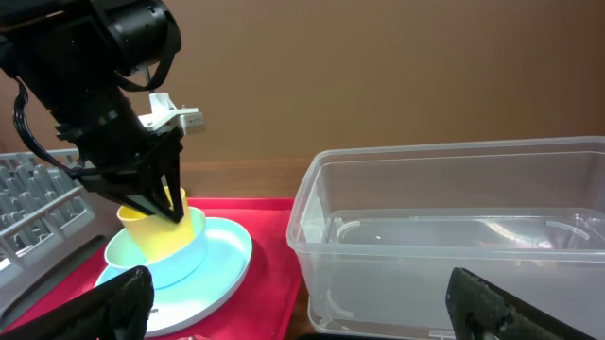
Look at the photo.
Question: If the camera panned right, would the yellow cup at [161, 236]'s distance from the centre of the view grow?
Answer: yes

Question: Judging by the camera image, is 'the gripper is not to the left of the yellow cup at [161, 236]' false or true?
Answer: true

